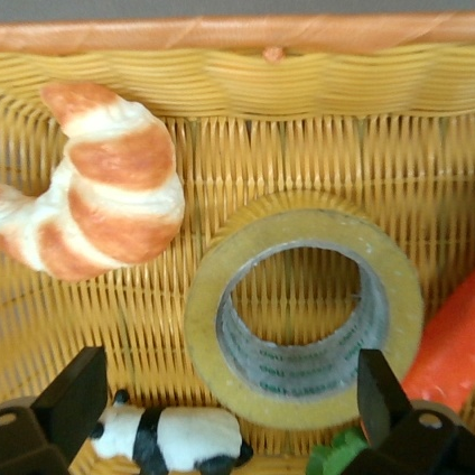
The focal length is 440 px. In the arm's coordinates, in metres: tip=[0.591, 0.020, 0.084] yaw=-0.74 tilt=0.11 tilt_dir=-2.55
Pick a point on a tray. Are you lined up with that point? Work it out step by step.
Tray: pixel (233, 38)
Going straight down, the gripper lands at: (245, 288)
Offset right in the picture ~ 0.001 m
Offset up in the picture ~ 0.126 m
Picture right, in the arm's axes = (cos(yaw), sin(yaw)) = (cos(-0.74), sin(-0.74)) = (0.738, -0.674)
Picture up, in the arm's axes = (-sin(yaw), cos(yaw)) = (0.674, 0.738)
Move = offset right * picture right + offset up * picture up = 0.001 * (0.738, -0.674) + 0.126 * (0.674, 0.738) = (0.086, 0.092) m
Goal = tip + move = (0.591, 0.020) + (0.086, 0.092) = (0.677, 0.112) m
Distance to move = sqrt(0.086**2 + 0.092**2) = 0.126 m
Lined up (within 0.02 m)? 0.126 >= 0.02, so no
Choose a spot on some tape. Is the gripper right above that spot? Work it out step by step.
Tape: pixel (303, 325)
Going straight down, the gripper lands at: (245, 288)
Offset right in the picture ~ 0.033 m
Offset up in the picture ~ -0.024 m
Picture right, in the arm's axes = (cos(yaw), sin(yaw)) = (cos(-0.74), sin(-0.74)) = (0.738, -0.674)
Picture up, in the arm's axes = (-sin(yaw), cos(yaw)) = (0.674, 0.738)
Move = offset right * picture right + offset up * picture up = 0.033 * (0.738, -0.674) + (-0.024) * (0.674, 0.738) = (0.008, -0.040) m
Goal = tip + move = (0.591, 0.020) + (0.008, -0.040) = (0.599, -0.020) m
Distance to move = sqrt(0.008**2 + (-0.040)**2) = 0.041 m
Lined up (within 0.02 m)? 0.041 >= 0.02, so no
